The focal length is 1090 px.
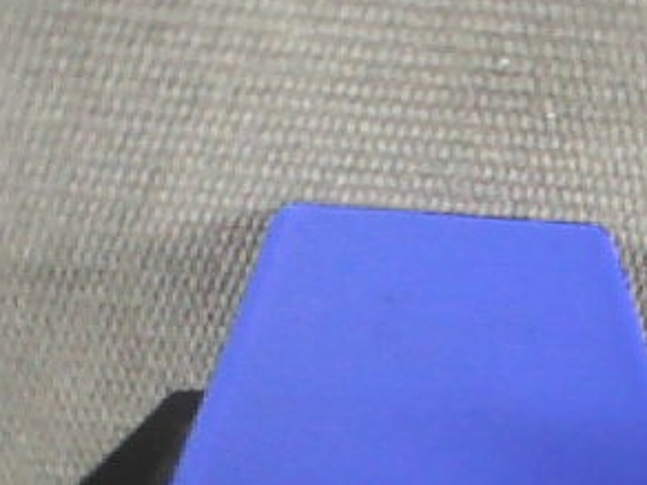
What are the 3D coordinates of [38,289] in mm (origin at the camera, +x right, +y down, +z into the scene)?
(-40, 6, 162)

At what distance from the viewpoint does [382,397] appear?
0.325ft

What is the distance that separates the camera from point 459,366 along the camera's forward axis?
10.5cm

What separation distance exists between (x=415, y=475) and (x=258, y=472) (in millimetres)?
12

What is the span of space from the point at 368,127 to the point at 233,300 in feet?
0.11

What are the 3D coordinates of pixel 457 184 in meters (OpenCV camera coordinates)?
(0.018, -0.008, 0.148)

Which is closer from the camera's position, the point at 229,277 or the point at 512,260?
the point at 512,260

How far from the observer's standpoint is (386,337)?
0.11 meters

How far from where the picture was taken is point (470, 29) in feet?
0.46

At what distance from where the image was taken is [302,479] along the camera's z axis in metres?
0.09

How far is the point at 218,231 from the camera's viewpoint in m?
0.15

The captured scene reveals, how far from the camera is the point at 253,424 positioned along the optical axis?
0.10m

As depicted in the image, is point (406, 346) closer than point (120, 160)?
Yes

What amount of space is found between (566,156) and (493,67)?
0.051 ft

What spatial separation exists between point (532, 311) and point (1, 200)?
0.259 ft

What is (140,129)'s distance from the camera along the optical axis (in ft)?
0.49

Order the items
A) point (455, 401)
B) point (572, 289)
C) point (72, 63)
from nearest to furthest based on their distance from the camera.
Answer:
point (455, 401)
point (572, 289)
point (72, 63)

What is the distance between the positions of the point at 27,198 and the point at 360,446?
82 millimetres

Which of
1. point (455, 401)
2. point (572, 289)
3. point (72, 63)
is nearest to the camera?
point (455, 401)

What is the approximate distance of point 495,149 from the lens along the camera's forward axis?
0.476 feet

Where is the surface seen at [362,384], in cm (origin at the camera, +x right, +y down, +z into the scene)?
(0.4, 1.3, 10.2)

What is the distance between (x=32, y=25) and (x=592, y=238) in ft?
0.25
